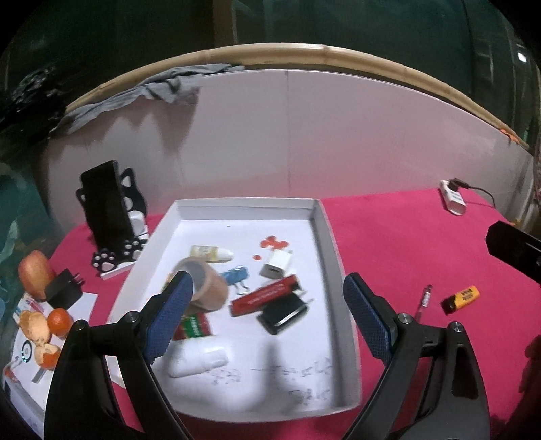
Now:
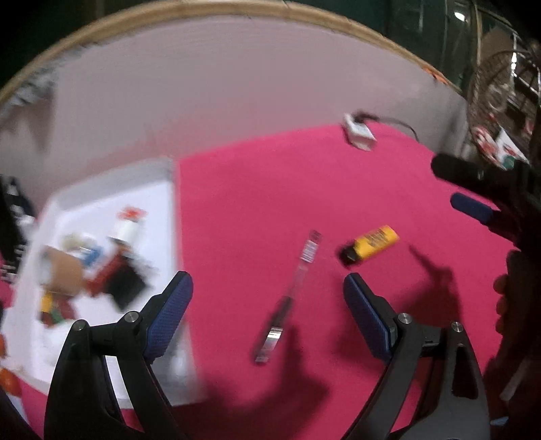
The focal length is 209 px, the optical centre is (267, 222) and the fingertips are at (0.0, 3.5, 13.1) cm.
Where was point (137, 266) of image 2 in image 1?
[302, 296]
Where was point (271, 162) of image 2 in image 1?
[391, 219]
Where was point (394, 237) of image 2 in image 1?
[477, 294]
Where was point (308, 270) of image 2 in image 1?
[424, 312]
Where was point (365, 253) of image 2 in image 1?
[459, 304]
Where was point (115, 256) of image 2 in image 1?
[279, 283]
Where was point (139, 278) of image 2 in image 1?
[304, 306]
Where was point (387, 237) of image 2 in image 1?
[473, 294]
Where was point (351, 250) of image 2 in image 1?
[452, 302]
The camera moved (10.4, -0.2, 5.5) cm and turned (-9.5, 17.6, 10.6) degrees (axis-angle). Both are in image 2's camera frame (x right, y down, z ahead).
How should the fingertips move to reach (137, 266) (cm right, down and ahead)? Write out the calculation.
In image 1: (302, 296)
Lens distortion: too large to triangulate
Estimated depth ≈ 17.7 cm
Right of the camera ≈ -13.1 cm
Down from the camera ≈ 4.5 cm
Offset = (right, down, depth) - fingertips = (-13.1, 4.5, 17.7) - (0.0, 3.5, 13.1) = (-13.1, 1.0, 4.6) cm
Between the fingers? no
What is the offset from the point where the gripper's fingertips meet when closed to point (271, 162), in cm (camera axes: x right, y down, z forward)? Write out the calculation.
In image 1: (391, 219)
Lens distortion: too large to triangulate
Estimated depth ≈ 33.2 cm
Right of the camera ≈ 0.6 cm
Down from the camera ≈ -9.7 cm
Offset = (right, down, depth) - fingertips = (0.6, -9.7, 33.2) - (0.0, 3.5, 13.1) = (0.6, -13.2, 20.1) cm
Between the fingers? no
